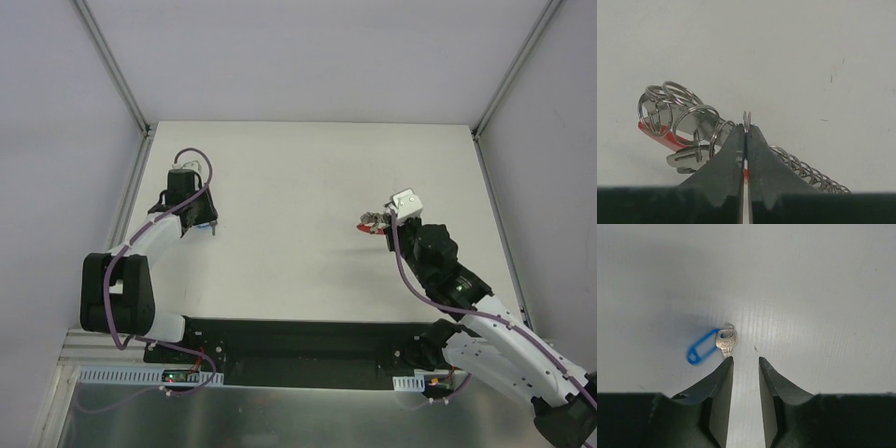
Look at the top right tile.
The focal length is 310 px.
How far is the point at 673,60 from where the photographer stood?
1.313 feet

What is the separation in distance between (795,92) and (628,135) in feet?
0.71

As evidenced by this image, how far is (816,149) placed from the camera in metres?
0.39

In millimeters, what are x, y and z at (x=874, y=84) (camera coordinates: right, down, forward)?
(188, -41, 452)

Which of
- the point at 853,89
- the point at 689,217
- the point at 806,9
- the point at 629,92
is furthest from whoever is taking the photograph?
the point at 806,9

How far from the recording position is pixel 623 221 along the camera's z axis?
3.2 cm

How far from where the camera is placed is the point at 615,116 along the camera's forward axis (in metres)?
0.36

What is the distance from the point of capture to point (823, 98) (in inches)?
16.67

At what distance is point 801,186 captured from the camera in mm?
80

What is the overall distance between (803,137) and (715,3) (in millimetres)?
234

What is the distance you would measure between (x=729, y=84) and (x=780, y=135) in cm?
9.3

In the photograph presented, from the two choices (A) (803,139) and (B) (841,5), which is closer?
(A) (803,139)

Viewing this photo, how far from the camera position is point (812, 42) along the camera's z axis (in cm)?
46.0

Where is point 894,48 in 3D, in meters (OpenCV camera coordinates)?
(0.238, -0.102, 0.490)

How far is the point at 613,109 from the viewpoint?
1.176 ft

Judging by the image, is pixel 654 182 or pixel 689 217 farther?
pixel 654 182

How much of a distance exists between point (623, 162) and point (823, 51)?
1.015ft

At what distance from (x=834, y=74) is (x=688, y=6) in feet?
0.76

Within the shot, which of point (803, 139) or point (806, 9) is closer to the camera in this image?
point (803, 139)

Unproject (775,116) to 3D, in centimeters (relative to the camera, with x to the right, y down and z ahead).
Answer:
(3.6, 0.6, 39.7)

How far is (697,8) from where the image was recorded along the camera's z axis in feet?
1.45

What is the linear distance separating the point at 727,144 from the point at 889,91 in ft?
1.32

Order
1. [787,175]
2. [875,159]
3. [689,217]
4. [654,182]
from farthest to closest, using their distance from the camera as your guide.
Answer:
[875,159], [654,182], [787,175], [689,217]
